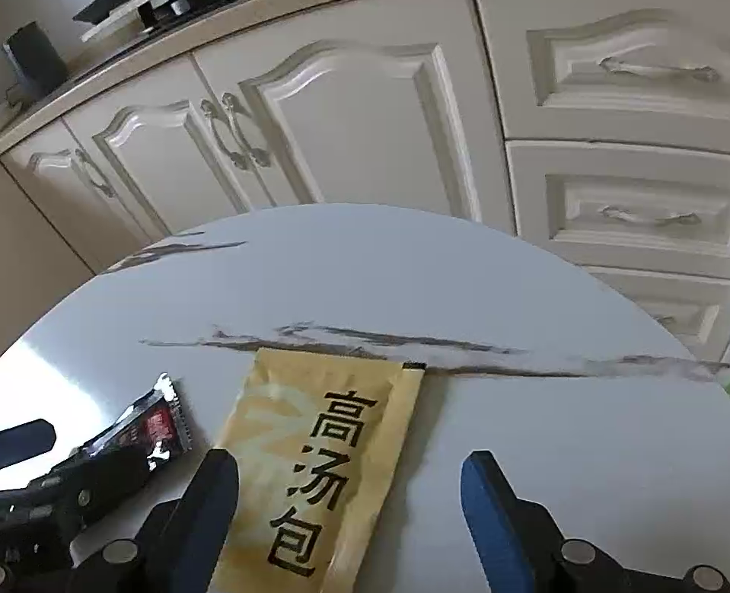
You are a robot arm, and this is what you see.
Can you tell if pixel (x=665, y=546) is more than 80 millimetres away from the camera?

Yes.

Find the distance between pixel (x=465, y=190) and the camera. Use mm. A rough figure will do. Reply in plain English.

Relative to the camera, pixel (x=465, y=190) sits at a depth of 667 millimetres.

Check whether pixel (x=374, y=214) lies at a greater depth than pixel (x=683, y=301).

No.

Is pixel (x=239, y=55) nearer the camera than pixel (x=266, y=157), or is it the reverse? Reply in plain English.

Of the two, pixel (x=239, y=55) and pixel (x=266, y=157), the one nearest the camera is pixel (x=239, y=55).

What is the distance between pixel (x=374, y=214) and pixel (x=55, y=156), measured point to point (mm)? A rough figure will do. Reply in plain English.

The 3D distance between pixel (x=374, y=214) and pixel (x=55, y=156) comes to 995 millimetres.

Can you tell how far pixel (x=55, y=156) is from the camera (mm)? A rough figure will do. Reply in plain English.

Pixel (x=55, y=156) is at a depth of 886 millimetres.

